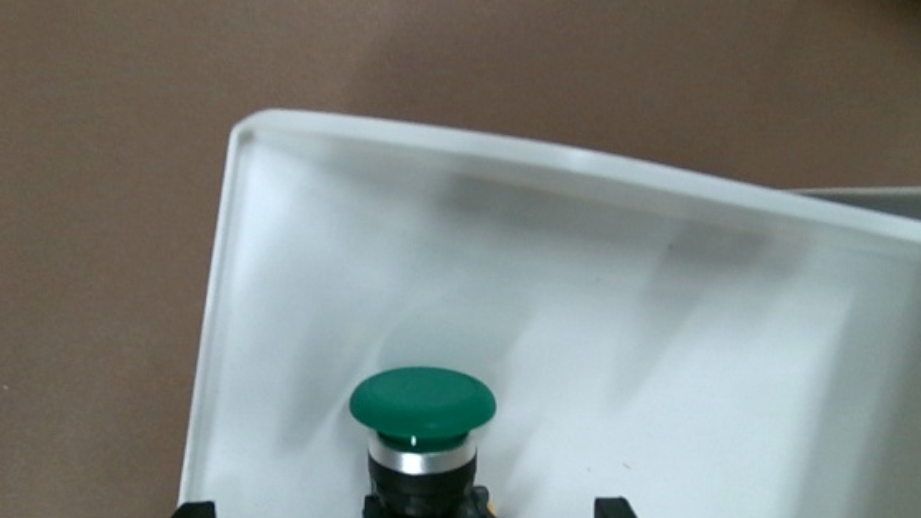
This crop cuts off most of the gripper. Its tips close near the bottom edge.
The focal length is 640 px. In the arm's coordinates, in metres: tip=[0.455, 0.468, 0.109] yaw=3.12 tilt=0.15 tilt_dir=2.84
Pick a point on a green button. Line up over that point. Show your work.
Green button: at (423, 408)
Spot straight below the gripper: (403, 495)
Gap right in the picture ≈ 0.007 m
Gap up in the picture ≈ 0.023 m
Picture right, in the arm's axes = (cos(yaw), sin(yaw)) = (cos(3.12), sin(3.12)) = (-1.000, 0.022)
Picture up, in the arm's axes = (-sin(yaw), cos(yaw)) = (-0.022, -1.000)
Move = gap right × picture right + gap up × picture up = 0.007 × (-1.000, 0.022) + 0.023 × (-0.022, -1.000) = (-0.008, -0.023) m
New position = tip + move = (0.455, 0.468) + (-0.008, -0.023) = (0.447, 0.445) m
Length of the move = √((-0.008)² + (-0.023)²) = 0.024 m
Lined up to begin with (within 0.02 m)? 0.024 ≥ 0.02, so no
